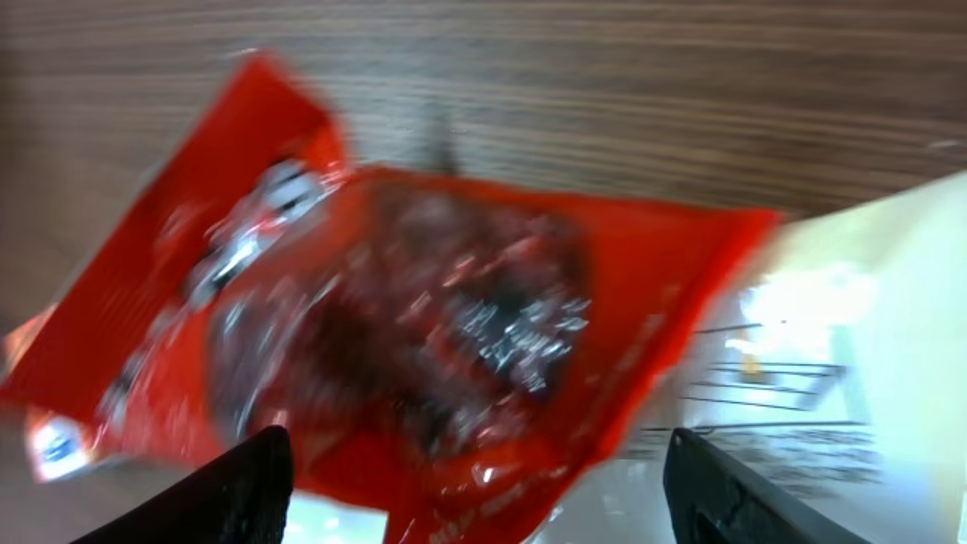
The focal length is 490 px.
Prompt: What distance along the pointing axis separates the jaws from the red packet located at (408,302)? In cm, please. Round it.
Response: 4 centimeters.

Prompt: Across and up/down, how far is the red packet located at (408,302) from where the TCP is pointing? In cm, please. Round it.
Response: Left 2 centimeters / up 1 centimeter.

